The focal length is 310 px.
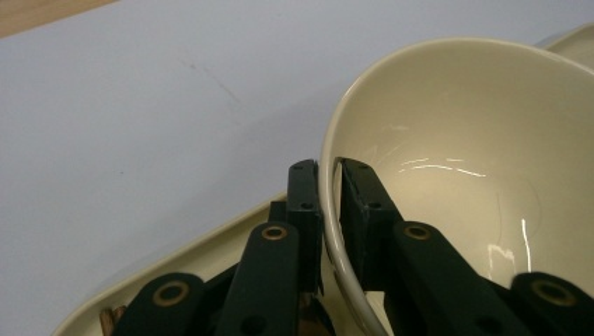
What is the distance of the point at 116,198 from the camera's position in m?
0.15

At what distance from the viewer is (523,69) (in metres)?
0.11

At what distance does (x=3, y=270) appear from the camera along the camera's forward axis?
5.39 inches

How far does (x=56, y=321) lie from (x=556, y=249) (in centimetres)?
21.2

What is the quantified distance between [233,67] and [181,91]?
1.44 inches

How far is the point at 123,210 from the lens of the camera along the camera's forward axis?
0.495ft

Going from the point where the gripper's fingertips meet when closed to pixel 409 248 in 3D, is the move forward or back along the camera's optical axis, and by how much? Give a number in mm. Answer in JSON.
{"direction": "back", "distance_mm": 49}

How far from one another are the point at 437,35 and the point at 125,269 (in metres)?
0.24

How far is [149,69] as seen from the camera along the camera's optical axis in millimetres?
198

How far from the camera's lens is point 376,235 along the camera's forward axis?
0.07m

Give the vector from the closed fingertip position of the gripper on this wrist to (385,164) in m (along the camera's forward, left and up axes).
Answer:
(0.037, -0.034, 0.009)

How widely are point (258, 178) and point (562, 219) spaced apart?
0.14 meters

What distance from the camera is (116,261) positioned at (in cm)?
13.9

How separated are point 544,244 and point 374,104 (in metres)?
0.10

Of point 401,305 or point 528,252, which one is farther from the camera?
point 528,252

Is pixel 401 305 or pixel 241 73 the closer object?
pixel 401 305

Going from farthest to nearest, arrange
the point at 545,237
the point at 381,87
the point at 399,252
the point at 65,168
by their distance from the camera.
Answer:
1. the point at 65,168
2. the point at 545,237
3. the point at 381,87
4. the point at 399,252

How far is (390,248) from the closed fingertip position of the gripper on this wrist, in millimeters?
45

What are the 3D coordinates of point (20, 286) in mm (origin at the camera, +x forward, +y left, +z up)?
(134, 122, -52)

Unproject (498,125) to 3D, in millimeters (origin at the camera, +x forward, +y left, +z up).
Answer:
(136, -90, 19)

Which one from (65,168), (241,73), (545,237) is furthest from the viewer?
(241,73)

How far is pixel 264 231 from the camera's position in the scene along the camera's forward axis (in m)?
0.07

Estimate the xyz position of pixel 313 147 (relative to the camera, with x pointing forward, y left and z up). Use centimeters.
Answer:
(16.9, -0.9, 1.1)

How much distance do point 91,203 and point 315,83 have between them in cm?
14.2

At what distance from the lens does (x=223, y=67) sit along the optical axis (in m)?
0.20

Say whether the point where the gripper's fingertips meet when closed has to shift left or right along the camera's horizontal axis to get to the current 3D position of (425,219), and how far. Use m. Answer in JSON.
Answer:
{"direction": "right", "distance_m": 0.052}

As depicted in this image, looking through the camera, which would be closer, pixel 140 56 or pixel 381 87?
pixel 381 87
